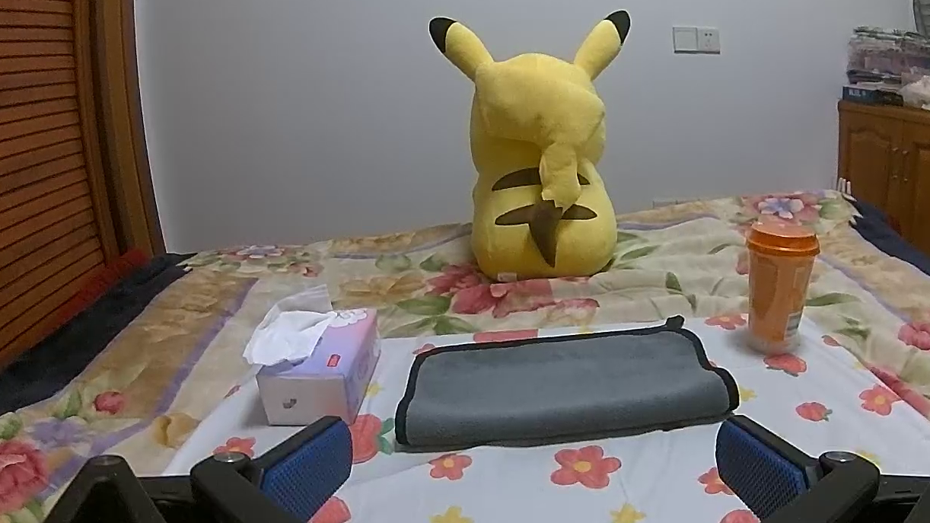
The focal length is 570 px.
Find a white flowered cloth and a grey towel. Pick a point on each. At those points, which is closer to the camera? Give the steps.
White flowered cloth: at (534, 492), depth ~ 40.5 cm
Grey towel: at (564, 387), depth ~ 52.5 cm
Depths: 40.5 < 52.5
Closer to the camera: white flowered cloth
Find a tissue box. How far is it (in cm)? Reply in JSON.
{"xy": [319, 364], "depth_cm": 48.5}
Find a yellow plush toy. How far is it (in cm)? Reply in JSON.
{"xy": [540, 175], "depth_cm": 84.1}
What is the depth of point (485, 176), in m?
0.911
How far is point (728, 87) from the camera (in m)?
1.810
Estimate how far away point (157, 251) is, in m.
1.693
